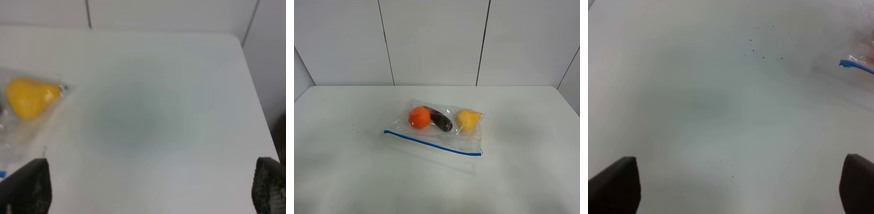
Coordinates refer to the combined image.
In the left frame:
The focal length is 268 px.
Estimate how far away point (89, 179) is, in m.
0.449
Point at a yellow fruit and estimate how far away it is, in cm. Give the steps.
Location: (28, 96)
Edge pixels: (27, 119), (35, 80)
Apparent size = √((35 - 27)² + (119 - 80)²) = 40 px
Physical size ≈ 7.5 cm
Distance from the camera = focal length · physical size / apparent size = 268 · 7.5 / 40 = 50.2 cm
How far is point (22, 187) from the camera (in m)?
0.095
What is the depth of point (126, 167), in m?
0.463
